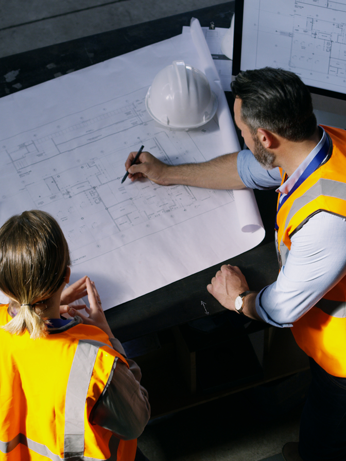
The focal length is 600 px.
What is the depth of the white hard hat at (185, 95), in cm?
212.9
